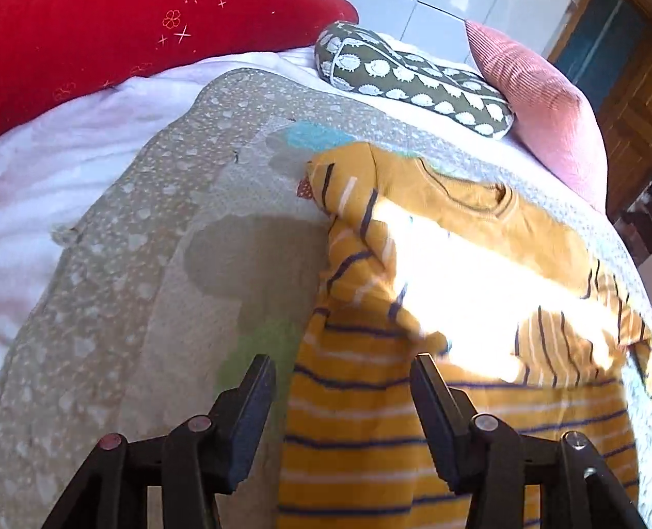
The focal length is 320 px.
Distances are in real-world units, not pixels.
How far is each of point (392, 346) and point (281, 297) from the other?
8.4cm

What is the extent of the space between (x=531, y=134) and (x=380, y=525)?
669 millimetres

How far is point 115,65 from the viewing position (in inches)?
12.61

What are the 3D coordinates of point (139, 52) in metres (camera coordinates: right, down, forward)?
(-0.279, -0.315, 0.330)

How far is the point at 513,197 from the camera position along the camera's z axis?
352 millimetres

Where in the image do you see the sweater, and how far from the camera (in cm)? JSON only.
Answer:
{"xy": [361, 452], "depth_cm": 15.8}

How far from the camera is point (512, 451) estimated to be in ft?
0.19

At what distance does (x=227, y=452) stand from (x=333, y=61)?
21.56 inches

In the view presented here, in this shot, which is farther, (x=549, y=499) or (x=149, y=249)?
(x=149, y=249)

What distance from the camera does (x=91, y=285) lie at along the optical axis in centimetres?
18.1

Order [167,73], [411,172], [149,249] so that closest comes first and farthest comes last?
[149,249] → [411,172] → [167,73]

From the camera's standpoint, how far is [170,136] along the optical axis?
0.960 ft

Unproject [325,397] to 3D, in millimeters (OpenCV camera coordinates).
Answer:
(-1, 80, 178)

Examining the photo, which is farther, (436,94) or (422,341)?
(436,94)

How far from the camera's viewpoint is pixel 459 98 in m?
0.50

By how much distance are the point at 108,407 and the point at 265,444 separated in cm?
9.5

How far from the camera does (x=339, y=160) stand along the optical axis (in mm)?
268

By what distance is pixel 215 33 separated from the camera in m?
0.40
